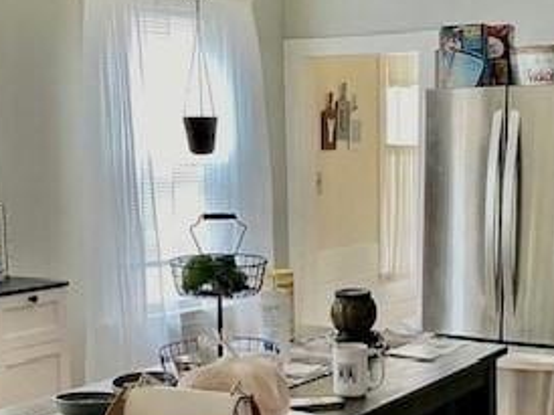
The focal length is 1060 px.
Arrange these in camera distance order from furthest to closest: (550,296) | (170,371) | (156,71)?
(156,71) → (550,296) → (170,371)

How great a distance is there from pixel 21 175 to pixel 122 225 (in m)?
0.48

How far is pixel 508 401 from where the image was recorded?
4.11m

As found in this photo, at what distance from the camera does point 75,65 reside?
14.8ft

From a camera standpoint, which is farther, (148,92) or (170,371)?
(148,92)

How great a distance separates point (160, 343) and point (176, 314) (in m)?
0.16

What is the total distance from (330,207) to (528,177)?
1.91 metres

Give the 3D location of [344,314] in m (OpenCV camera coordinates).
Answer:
(0.16, 0.25, 2.48)

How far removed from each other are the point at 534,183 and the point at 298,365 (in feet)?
5.72

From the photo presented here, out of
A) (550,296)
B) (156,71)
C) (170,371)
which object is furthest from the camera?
(156,71)

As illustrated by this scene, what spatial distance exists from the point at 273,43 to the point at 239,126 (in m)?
0.61

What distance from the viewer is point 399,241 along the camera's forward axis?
21.4 ft

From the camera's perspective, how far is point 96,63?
449cm

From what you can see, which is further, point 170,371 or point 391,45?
point 391,45

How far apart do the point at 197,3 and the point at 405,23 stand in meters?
0.99

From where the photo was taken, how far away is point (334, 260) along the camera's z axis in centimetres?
585

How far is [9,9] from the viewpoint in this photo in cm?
428

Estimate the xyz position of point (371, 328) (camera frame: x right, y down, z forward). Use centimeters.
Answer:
(22, 29, 252)

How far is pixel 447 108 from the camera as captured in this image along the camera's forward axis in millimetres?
4282

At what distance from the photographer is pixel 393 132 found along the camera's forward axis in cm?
650

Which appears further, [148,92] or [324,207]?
[324,207]

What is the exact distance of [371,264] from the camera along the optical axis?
6288 millimetres

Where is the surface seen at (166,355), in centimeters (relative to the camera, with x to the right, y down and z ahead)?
(-24, 33, 237)
